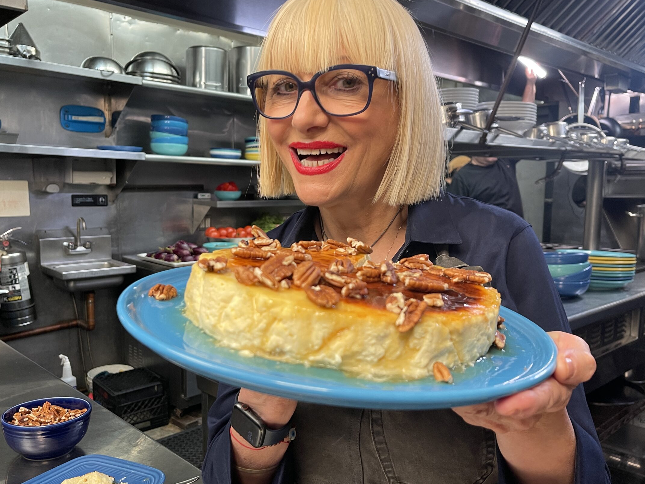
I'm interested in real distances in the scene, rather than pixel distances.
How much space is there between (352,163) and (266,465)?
2.35 feet

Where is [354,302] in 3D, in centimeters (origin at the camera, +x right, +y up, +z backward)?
(5, -9, -80)

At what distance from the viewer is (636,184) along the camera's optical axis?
16.3 ft

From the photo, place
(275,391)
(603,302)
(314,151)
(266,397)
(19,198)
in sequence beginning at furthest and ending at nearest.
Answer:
1. (19,198)
2. (603,302)
3. (314,151)
4. (266,397)
5. (275,391)

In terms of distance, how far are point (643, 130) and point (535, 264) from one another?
5174 millimetres

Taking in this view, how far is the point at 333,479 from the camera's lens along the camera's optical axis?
1214mm

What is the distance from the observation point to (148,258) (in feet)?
16.6

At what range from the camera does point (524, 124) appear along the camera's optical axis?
3298 millimetres

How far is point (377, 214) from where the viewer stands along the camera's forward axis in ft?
4.72

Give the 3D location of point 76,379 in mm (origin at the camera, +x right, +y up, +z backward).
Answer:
(-2441, -1365, -5180)

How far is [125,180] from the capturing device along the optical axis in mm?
4982

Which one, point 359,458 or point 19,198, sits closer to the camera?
point 359,458

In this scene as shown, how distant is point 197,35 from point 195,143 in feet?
3.85

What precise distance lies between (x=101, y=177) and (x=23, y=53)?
126cm

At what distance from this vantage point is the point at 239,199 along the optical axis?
19.5ft

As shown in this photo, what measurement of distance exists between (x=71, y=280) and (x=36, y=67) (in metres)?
1.75

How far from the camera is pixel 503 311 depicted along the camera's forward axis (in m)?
1.03

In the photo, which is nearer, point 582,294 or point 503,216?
point 503,216

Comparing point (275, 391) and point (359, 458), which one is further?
point (359, 458)

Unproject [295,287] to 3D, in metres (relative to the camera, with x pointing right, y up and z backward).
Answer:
(-0.04, -0.07, -0.82)

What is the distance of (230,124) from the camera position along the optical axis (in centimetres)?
607

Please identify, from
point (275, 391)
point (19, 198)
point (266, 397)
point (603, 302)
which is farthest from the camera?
point (19, 198)

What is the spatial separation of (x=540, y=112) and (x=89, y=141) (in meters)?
5.16
